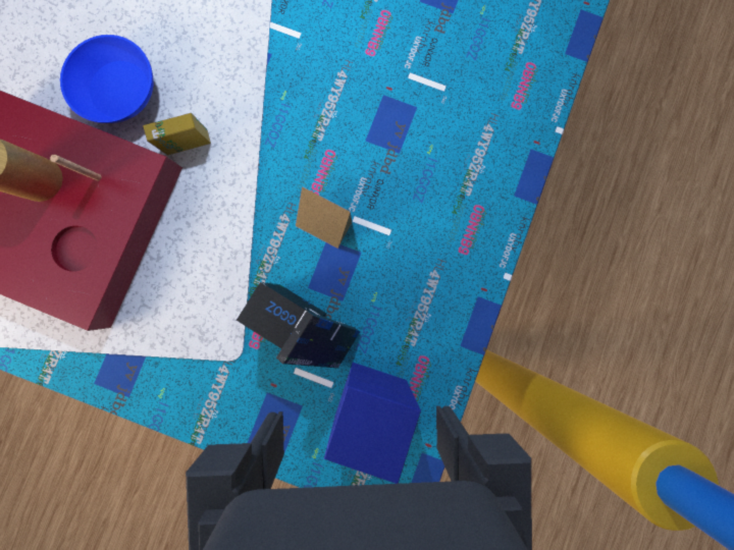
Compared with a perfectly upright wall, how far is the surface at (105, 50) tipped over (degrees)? 39
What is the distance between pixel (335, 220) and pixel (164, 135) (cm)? 19.7
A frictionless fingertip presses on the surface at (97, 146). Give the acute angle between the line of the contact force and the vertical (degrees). 0
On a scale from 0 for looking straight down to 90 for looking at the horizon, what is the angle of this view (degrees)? 3
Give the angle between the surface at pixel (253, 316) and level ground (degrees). 0
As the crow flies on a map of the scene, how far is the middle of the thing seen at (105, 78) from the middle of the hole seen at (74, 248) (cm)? 18.7
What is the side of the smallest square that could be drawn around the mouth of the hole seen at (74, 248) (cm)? 4.8
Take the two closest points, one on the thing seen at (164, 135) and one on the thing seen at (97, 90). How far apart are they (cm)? 2.7
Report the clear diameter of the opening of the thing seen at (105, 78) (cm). 9.3
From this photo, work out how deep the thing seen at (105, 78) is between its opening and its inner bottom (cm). 1.9
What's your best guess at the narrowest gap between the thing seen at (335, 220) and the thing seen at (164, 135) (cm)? 13.0
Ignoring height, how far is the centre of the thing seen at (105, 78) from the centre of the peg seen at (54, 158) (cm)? 11.1
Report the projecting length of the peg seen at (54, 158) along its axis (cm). 4.7
